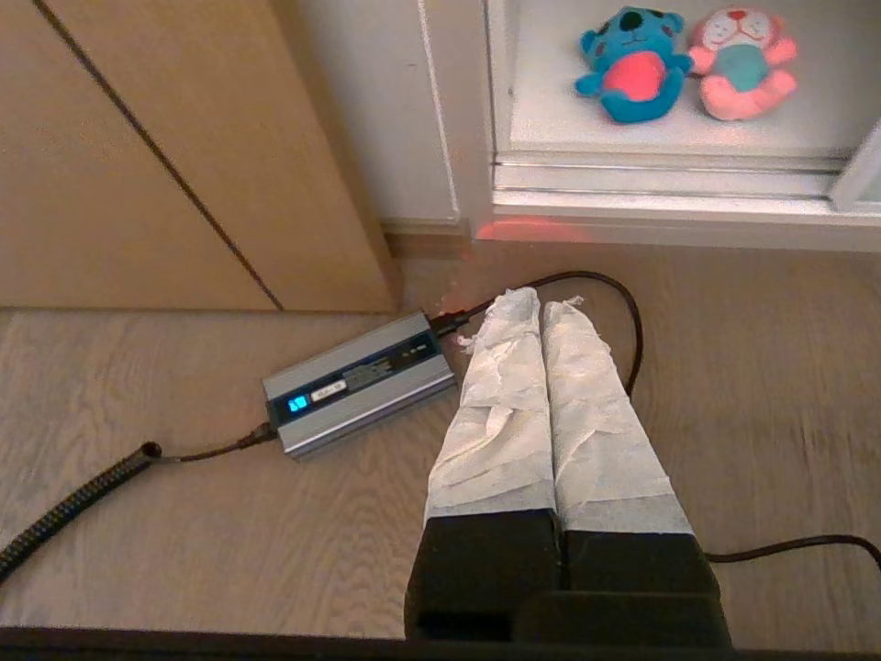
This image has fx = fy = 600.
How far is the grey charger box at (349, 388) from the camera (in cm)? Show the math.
Actual size ~ 22.9 cm
Edges: (271, 423), (441, 348)
Apparent size = sqrt((441 - 271)**2 + (423 - 348)**2) = 186 px
Depth = focal length * actual size / apparent size = 600 * 22.9 / 186 = 73.9 cm
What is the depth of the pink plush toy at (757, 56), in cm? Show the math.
Actual size ~ 12.6 cm
Edges: (702, 75), (795, 44)
Apparent size = sqrt((795 - 702)**2 + (75 - 44)**2) = 98 px
Depth = focal length * actual size / apparent size = 600 * 12.6 / 98 = 77.1 cm
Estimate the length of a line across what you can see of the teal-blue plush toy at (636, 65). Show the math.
Actual size ~ 14.7 cm
Edges: (587, 60), (687, 72)
Apparent size = sqrt((687 - 587)**2 + (72 - 60)**2) = 101 px
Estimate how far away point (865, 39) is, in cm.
87.8
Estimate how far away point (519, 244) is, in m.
0.877
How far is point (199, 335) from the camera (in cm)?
85.5
